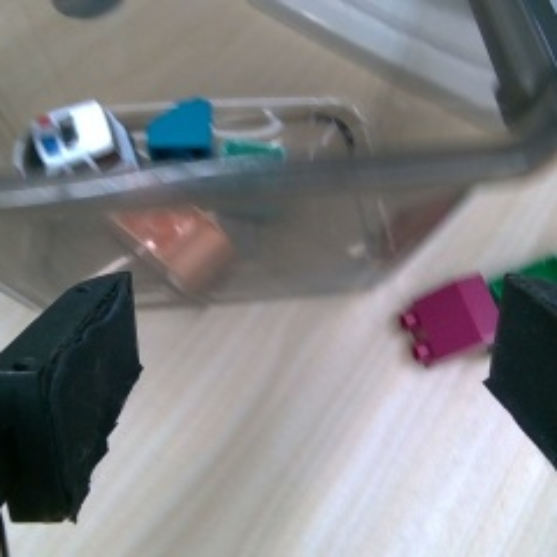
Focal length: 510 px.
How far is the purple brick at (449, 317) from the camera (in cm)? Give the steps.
Physical size: about 3.0 cm
Edge pixels: (438, 289), (463, 351)
Size in pixels = sqrt((463 - 438)^2 + (351 - 289)^2) = 67 px
Distance from the camera = focal length * physical size / size in pixels = 510 * 3.0 / 67 = 22.8 cm
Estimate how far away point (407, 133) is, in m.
0.302
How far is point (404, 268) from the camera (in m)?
0.265
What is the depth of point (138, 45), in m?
0.325
